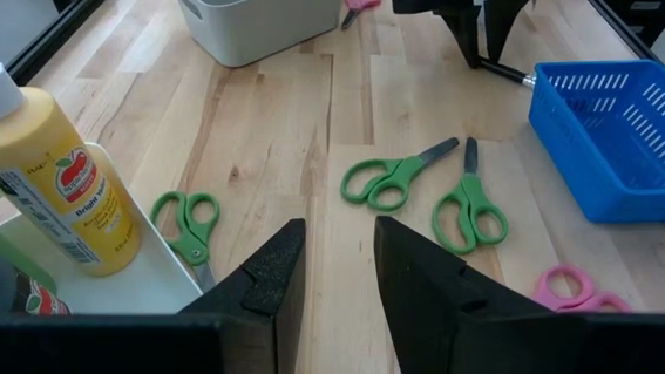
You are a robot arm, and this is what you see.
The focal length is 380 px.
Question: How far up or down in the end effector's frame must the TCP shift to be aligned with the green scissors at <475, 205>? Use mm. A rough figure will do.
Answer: Move 79 mm down.

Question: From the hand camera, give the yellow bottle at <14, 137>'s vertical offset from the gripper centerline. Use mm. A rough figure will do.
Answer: Target offset 7 mm up.

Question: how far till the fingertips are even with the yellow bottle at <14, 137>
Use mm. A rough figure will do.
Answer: About 77 mm.

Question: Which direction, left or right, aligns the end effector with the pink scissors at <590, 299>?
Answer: Should be right.

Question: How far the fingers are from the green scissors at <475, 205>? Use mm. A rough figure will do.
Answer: 234 mm away.

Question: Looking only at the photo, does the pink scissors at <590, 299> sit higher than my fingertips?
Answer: No.

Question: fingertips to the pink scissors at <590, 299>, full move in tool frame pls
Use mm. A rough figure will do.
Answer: The gripper should go 184 mm right, 117 mm down and 114 mm forward.

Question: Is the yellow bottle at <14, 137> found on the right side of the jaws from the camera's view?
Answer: No.

